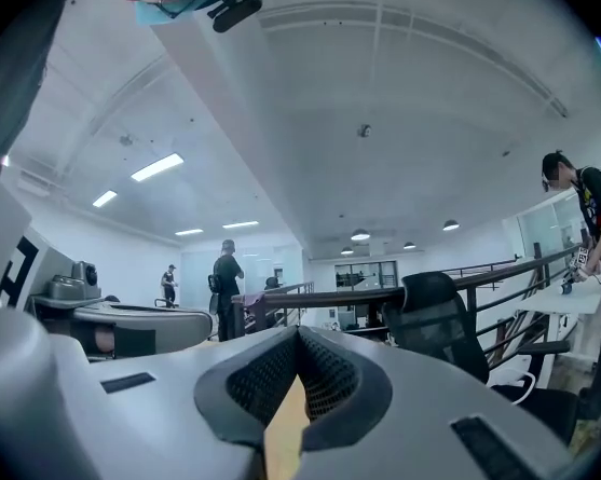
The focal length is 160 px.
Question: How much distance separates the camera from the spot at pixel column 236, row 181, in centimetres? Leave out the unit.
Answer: 374

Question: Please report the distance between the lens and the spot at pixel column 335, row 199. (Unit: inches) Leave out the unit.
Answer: 172

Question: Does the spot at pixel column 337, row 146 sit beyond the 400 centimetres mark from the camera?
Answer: nope

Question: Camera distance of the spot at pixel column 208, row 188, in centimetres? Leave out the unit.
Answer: 380

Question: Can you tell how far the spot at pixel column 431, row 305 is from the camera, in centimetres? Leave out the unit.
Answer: 66

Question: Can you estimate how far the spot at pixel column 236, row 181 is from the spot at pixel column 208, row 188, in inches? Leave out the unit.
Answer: 32

